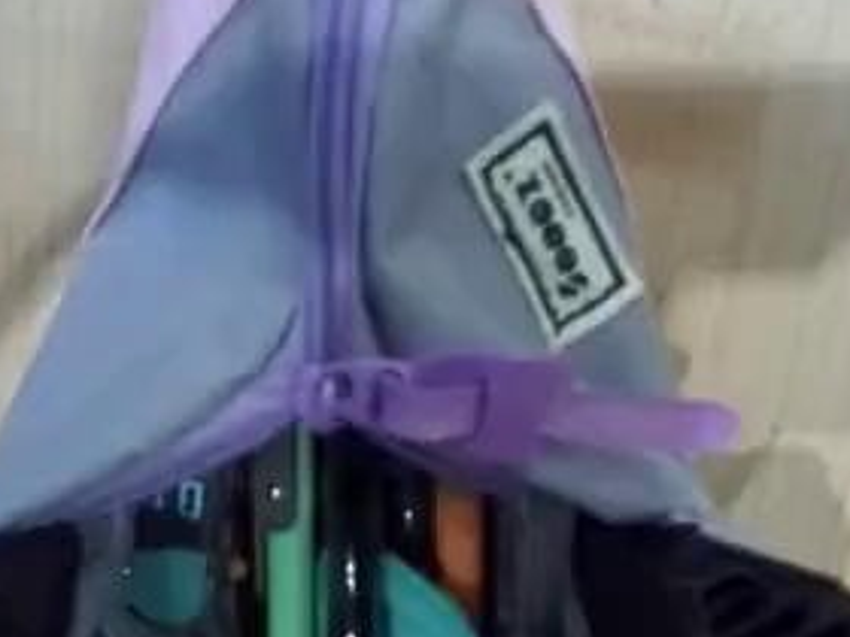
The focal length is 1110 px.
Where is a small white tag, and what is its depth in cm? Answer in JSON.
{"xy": [529, 183], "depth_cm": 20.6}
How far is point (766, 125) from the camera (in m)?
0.224
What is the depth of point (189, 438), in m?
0.191
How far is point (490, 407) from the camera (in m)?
0.188
